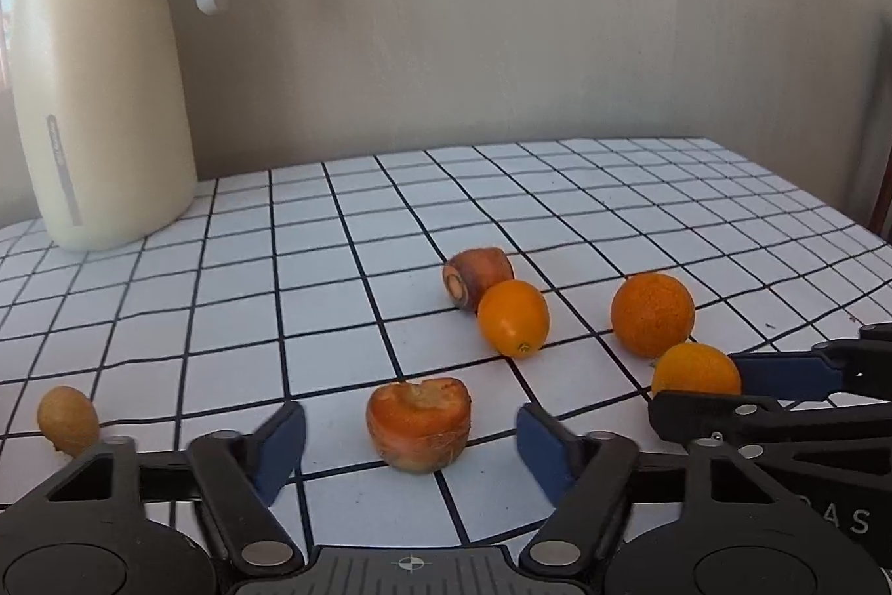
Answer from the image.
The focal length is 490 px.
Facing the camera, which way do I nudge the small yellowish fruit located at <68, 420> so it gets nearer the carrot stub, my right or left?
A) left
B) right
A
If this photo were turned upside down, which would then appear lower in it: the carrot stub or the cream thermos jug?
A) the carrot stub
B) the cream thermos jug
B
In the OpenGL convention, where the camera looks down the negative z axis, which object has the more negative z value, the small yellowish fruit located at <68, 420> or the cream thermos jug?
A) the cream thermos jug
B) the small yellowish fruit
A
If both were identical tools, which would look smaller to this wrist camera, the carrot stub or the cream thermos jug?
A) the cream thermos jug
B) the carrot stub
A
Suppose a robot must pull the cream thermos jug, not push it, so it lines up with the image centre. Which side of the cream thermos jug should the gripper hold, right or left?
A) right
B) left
A
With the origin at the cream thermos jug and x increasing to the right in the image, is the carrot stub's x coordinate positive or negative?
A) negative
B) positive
B
